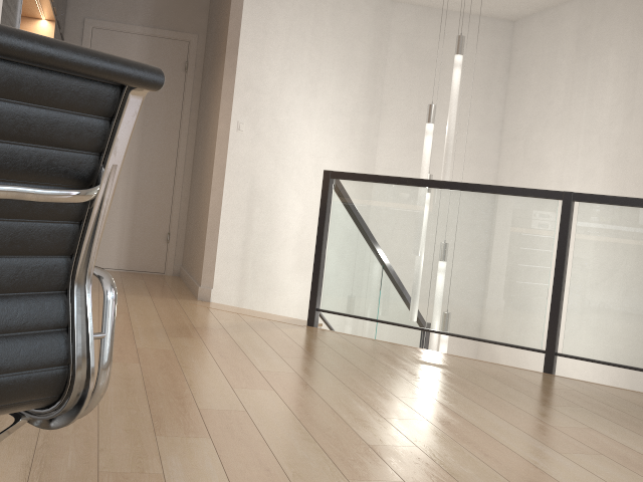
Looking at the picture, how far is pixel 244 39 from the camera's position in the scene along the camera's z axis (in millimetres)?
6307

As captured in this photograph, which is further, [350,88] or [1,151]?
[350,88]

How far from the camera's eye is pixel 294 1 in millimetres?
6790

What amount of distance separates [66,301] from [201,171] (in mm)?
5732

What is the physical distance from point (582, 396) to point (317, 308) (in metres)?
1.87

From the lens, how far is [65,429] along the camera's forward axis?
2.85m

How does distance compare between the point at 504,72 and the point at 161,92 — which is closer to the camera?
the point at 161,92

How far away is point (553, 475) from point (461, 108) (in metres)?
5.84

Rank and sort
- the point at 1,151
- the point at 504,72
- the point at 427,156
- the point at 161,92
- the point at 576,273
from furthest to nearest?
the point at 504,72 > the point at 161,92 > the point at 427,156 > the point at 576,273 > the point at 1,151

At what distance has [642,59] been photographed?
6.38m

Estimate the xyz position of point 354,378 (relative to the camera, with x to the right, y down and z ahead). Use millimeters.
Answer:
(152, 640, 4191)

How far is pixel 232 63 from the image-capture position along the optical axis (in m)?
6.28

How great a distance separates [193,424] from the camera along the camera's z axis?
308cm

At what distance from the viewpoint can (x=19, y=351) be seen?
134 cm

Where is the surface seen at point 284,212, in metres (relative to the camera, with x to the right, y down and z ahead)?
(-0.29, -0.23, 7.02)

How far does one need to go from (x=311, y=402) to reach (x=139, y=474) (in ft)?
3.95

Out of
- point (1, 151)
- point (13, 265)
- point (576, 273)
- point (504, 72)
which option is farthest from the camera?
point (504, 72)

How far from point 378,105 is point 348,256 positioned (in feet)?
9.54

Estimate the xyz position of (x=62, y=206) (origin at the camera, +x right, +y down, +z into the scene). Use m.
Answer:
(-0.39, -0.05, 1.35)

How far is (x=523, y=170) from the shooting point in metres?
8.01

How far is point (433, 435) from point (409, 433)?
0.30 feet

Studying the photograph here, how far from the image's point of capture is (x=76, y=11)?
749 centimetres

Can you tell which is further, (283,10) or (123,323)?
(283,10)
